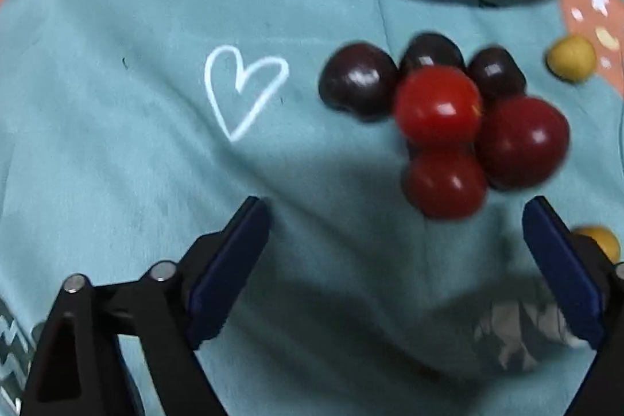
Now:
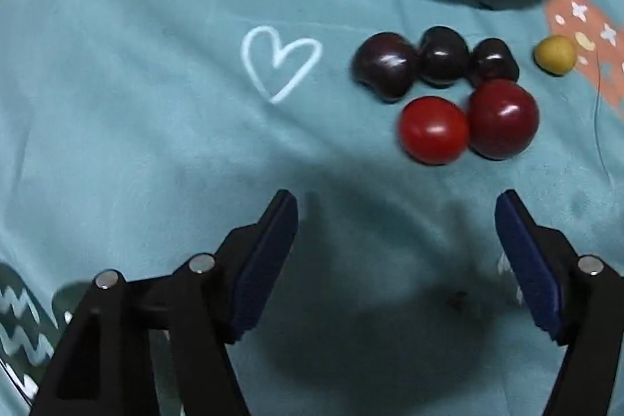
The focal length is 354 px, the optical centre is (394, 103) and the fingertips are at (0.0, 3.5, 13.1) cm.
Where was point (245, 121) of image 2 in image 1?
[202, 155]
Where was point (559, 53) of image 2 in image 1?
[575, 56]
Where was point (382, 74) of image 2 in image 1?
[353, 92]
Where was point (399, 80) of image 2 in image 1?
[375, 99]
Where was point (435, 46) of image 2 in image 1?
[419, 57]
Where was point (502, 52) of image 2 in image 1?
[504, 59]
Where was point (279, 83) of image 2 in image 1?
[241, 110]
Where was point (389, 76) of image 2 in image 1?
[362, 94]
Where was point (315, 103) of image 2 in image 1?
[279, 132]
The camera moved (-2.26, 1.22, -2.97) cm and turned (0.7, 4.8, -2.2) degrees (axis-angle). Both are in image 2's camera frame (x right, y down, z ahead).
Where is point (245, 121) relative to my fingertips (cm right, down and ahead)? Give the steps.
Match in image 1: (202, 155)
Lens distortion: too large to triangulate
Depth ≈ 15.2 cm
Right of the camera ≈ -6.9 cm
Down from the camera ≈ 0.8 cm
From the fingertips = (right, down, depth) - fingertips = (-6.9, 0.8, 15.2) - (0.0, 3.5, 13.1) = (-6.9, -2.7, 2.1) cm
Would the fingertips close on that exact spot? no
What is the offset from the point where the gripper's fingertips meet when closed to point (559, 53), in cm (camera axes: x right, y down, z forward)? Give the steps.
Match in image 1: (575, 56)
Lens distortion: large, but it has little effect on this depth
With the camera's turn undone = (575, 56) rotated by (-0.7, -4.8, 2.2) degrees = (540, 68)
Shift in x = 540 - 559 = -19 px
Pixels from centre = 540 - 394 = 146 px
Depth = (focal length × move right - pixels from centre × move ahead) / shift = (354 × (-2.26) - 146 × (-2.97)) / (-19) = (-800.04 - (-433.62)) / (-19) = -366.42 / (-19) = 19.3 cm
Right of the camera ≈ 9.8 cm
Down from the camera ≈ -3.0 cm
From the fingertips = (right, down, depth) - fingertips = (9.8, -3.0, 19.3) - (0.0, 3.5, 13.1) = (9.8, -6.5, 6.2) cm
Would the fingertips close on that exact spot? no
